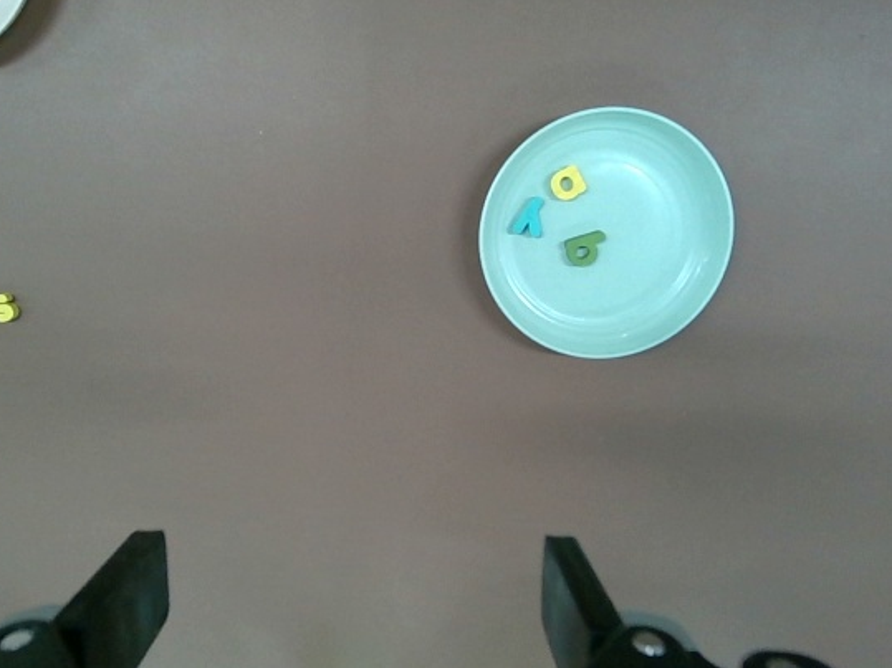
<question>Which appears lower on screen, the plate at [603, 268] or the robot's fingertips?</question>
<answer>the robot's fingertips</answer>
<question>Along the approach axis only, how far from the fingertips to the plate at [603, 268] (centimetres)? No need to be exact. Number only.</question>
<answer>38</answer>
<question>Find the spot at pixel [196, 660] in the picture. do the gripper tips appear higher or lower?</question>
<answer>higher</answer>
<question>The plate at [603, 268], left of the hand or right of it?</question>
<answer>right</answer>
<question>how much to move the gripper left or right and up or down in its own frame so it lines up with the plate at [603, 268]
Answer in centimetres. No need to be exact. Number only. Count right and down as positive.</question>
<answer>[18, -6]</answer>
